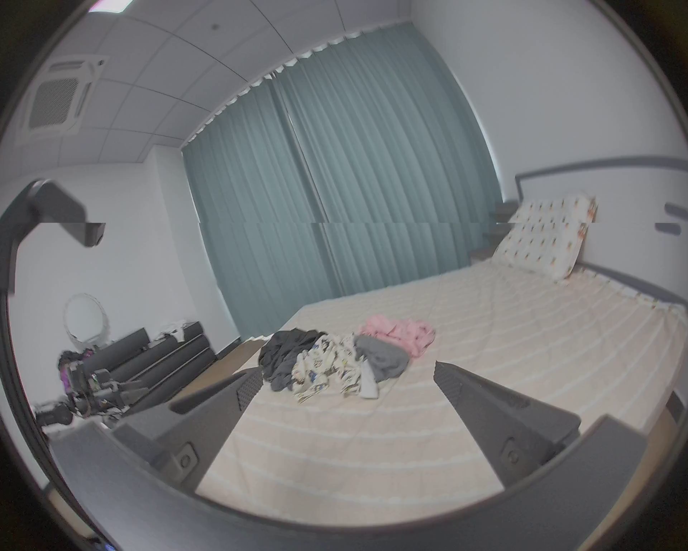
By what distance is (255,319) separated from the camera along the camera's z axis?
2.39m

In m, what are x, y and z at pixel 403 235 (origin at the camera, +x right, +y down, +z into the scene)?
(0.558, -0.378, 1.653)

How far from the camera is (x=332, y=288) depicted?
196.2cm

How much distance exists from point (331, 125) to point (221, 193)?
1.51m

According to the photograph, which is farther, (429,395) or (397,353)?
(397,353)

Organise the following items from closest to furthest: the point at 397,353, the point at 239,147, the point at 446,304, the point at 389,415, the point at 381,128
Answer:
the point at 389,415
the point at 397,353
the point at 446,304
the point at 381,128
the point at 239,147

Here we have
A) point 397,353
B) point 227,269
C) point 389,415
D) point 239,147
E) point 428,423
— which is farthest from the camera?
point 227,269

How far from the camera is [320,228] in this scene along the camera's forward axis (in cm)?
178.6

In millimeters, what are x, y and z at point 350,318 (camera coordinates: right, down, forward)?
(41, 232, 1006)

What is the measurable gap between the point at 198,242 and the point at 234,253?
0.55 metres

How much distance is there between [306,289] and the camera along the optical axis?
2.05 metres

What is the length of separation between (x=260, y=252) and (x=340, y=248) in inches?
37.80

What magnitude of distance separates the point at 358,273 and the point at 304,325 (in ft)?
2.93

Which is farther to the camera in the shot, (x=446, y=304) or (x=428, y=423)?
(x=446, y=304)

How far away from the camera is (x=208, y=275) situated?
208.1 centimetres

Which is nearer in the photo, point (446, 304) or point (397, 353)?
point (397, 353)

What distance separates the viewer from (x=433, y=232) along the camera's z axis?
1586mm

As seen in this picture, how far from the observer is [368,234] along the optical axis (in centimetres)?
172.1

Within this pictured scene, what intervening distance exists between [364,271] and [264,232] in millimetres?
1180

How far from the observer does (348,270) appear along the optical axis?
1869 mm

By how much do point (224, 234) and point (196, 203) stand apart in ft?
2.30

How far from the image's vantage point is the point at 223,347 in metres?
2.01

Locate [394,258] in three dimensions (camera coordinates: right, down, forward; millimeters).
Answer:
(490, -165, 1737)
